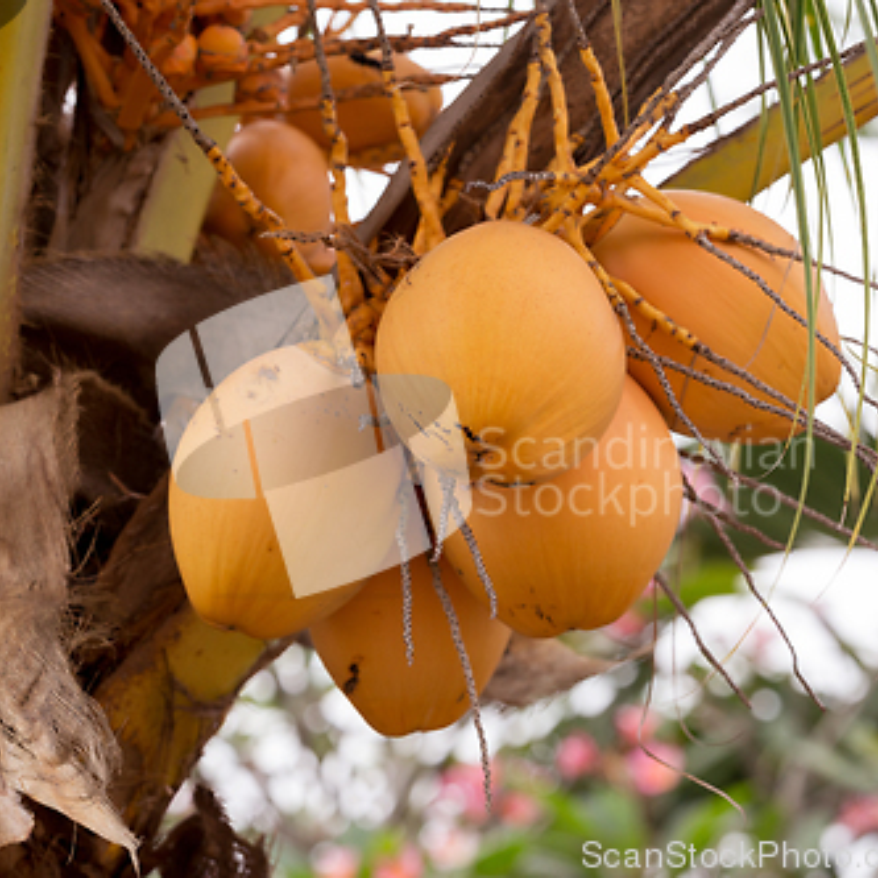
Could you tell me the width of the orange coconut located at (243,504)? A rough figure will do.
The orange coconut located at (243,504): about 157 mm.
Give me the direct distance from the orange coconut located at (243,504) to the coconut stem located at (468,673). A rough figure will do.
That's roughly 195 mm.
